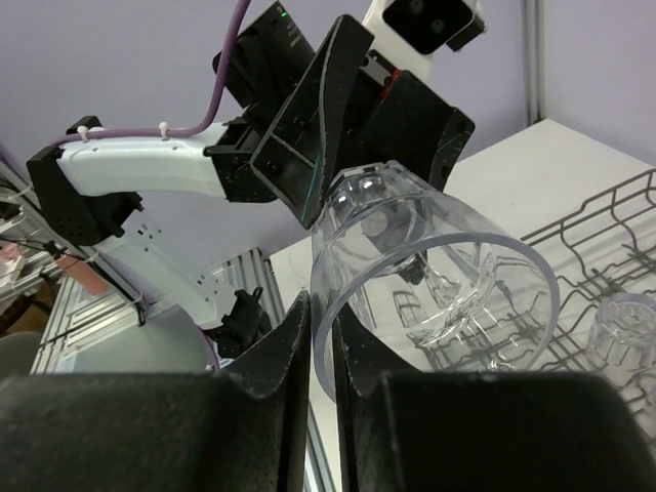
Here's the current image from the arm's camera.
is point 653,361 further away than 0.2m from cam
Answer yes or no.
yes
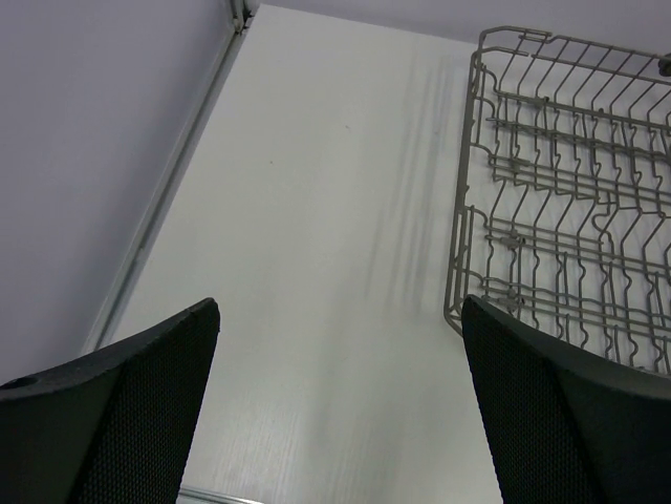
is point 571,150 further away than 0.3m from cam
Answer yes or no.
yes
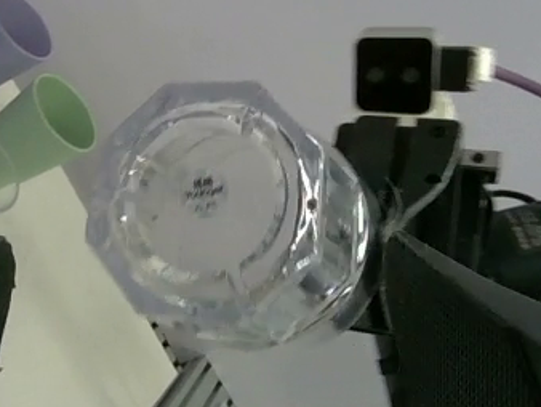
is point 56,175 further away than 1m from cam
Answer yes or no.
no
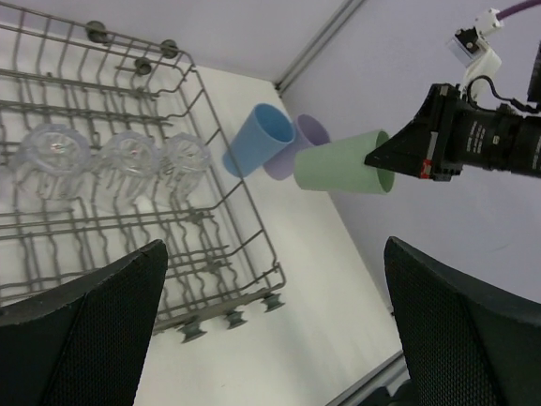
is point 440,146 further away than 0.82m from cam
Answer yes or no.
no
